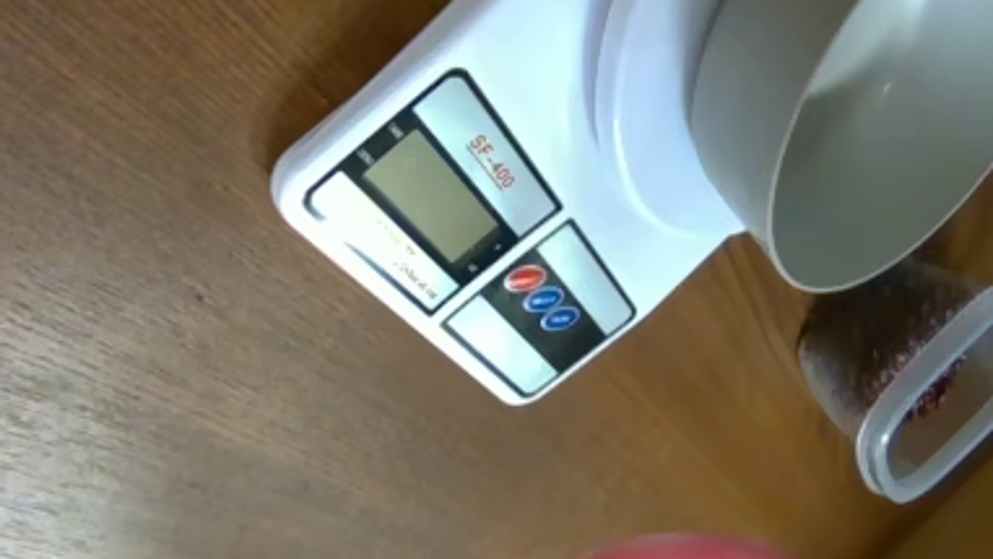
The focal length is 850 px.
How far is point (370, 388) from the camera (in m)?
0.308
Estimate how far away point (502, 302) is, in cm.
29.3
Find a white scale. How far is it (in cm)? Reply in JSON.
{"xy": [500, 188], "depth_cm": 25.6}
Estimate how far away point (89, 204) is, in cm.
21.2
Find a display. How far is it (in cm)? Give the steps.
Position in the image: (414, 175)
Edges: (409, 219), (459, 174)
Apparent size = √((459 − 409)² + (219 − 174)²) = 67 px
Actual size ≈ 2.0 cm
Depth = focal length × actual size / apparent size = 850 × 2.0 / 67 = 25.4 cm
